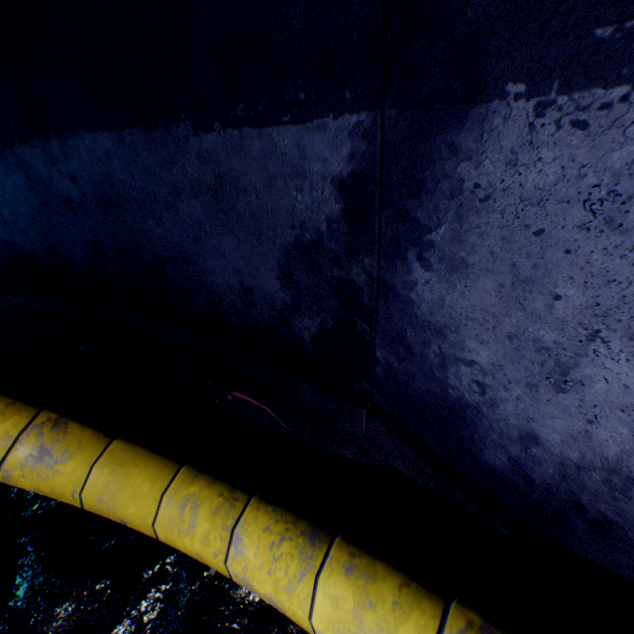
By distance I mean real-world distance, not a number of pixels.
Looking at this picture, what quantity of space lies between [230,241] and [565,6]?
1.95 meters

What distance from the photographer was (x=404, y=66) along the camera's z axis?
3.64ft

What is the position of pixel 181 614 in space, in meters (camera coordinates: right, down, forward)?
(-0.64, 1.40, 1.49)

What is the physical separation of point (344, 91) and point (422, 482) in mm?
1912

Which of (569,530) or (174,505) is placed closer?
(569,530)

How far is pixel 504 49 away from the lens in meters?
0.87

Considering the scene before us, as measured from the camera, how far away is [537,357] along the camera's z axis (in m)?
1.08

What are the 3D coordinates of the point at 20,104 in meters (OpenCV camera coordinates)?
(-2.57, -1.84, 2.75)

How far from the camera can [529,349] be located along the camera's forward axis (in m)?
1.10

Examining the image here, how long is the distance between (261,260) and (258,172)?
21.6 inches

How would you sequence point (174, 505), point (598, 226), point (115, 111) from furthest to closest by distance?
1. point (115, 111)
2. point (174, 505)
3. point (598, 226)

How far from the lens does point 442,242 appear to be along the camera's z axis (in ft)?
4.05

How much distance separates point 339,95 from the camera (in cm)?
132

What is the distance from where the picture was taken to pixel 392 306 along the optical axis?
5.20 ft

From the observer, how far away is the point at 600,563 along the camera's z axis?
115cm

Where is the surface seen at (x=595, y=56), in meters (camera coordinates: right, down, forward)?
(0.65, -0.60, 0.74)

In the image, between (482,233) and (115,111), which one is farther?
(115,111)

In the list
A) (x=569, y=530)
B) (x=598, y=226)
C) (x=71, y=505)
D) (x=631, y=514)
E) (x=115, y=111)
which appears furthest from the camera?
(x=115, y=111)

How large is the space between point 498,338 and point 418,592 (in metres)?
0.95

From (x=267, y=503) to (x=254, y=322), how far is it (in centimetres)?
133

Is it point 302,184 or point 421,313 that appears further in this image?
point 302,184

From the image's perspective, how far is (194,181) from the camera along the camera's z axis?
2.23 m

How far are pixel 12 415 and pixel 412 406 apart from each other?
2117 millimetres
